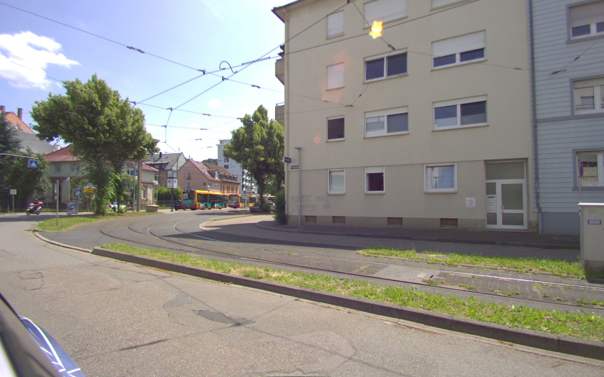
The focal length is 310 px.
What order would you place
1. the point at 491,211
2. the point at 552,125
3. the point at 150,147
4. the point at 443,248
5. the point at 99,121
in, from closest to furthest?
the point at 443,248, the point at 552,125, the point at 491,211, the point at 99,121, the point at 150,147

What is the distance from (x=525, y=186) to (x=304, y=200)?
11.0 m

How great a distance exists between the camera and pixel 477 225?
14.5 metres

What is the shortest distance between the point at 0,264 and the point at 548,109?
19.4 metres

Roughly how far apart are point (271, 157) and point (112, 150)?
62.5 feet

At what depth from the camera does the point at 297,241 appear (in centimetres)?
1249

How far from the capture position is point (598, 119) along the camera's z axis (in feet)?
41.2

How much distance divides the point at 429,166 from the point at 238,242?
1007cm

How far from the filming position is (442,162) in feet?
50.1

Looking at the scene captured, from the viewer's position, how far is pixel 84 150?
2628cm

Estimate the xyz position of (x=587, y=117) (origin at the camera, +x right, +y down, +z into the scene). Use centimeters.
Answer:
(1174, -274, 1269)

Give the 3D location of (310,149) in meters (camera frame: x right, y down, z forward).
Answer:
(0.77, -2.24, 18.87)

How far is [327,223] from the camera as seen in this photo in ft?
59.6

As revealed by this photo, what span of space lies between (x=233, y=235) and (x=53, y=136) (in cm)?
2059

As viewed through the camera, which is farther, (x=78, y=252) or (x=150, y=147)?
(x=150, y=147)

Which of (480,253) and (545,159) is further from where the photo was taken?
(545,159)

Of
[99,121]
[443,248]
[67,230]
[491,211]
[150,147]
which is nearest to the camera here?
[443,248]

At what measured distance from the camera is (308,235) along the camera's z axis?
52.5 ft

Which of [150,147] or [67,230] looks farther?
[150,147]

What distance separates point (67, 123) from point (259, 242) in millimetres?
21771

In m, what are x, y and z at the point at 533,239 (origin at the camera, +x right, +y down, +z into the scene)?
(9.22, 1.99, 12.27)

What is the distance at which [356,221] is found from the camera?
17.3m

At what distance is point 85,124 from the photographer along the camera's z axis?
24464mm
